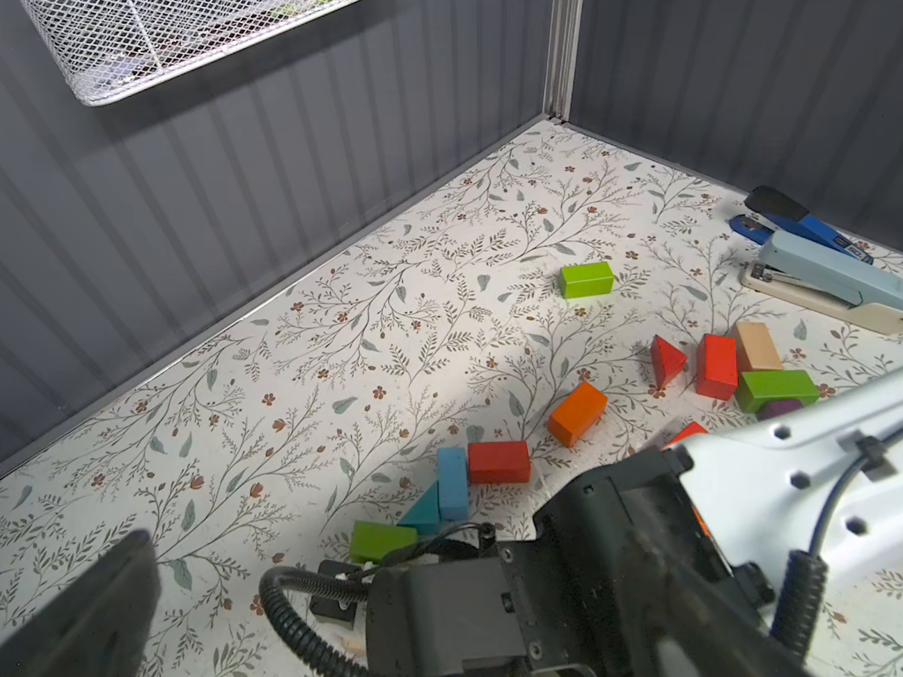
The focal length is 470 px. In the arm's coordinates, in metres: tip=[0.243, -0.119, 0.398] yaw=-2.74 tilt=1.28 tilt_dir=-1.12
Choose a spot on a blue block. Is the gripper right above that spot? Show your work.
Blue block: pixel (450, 459)
Spot straight below the gripper: (432, 662)
Error right in the image: about 0.010 m
Error up in the image: about 0.193 m
Image right, in the arm's axes = (cos(yaw), sin(yaw)) = (cos(-2.74), sin(-2.74)) = (-0.920, -0.391)
Image up, in the arm's axes = (-sin(yaw), cos(yaw)) = (0.391, -0.920)
Move = error right * image right + error up * image up = 0.010 * (-0.920, -0.391) + 0.193 * (0.391, -0.920) = (0.066, -0.181) m
Target = tip + move = (0.243, -0.119) + (0.066, -0.181) = (0.309, -0.300) m
Distance to move = sqrt(0.066^2 + (-0.181)^2) = 0.193 m
Lined up (within 0.02 m)? 0.193 >= 0.02, so no
